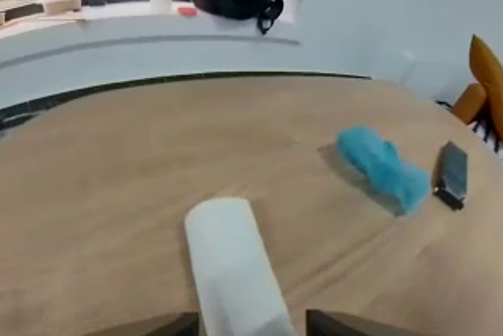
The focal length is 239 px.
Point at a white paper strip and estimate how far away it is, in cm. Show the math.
Pixel: (227, 263)
Endpoints: (197, 300), (275, 279)
Size in the image = sqrt((275 - 197)^2 + (300 - 279)^2) = 81 px
Real size: about 4.5 cm
Depth = focal length * real size / size in the image = 239 * 4.5 / 81 = 13.3 cm
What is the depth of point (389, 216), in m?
0.216
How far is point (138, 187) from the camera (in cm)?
18.0
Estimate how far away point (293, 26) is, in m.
1.079
